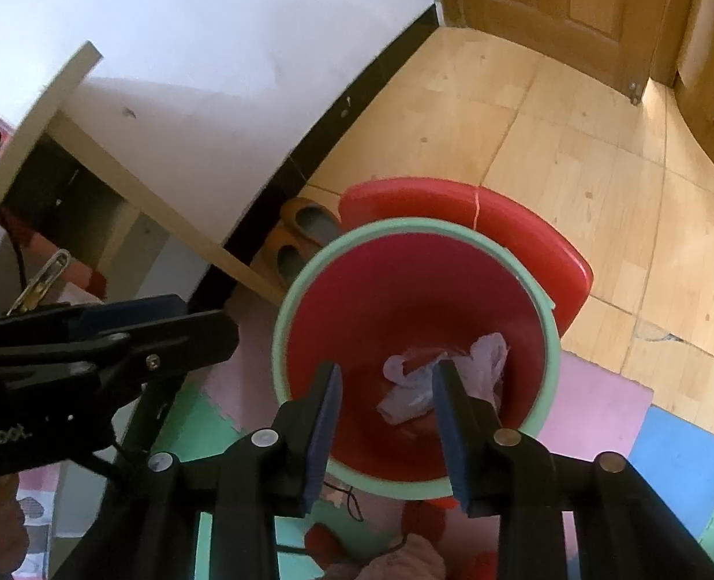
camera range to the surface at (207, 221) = 0.790 metres
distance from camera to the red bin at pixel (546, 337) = 0.243 metres
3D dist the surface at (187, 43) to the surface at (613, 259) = 1.039 metres
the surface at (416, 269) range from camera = 0.360 metres
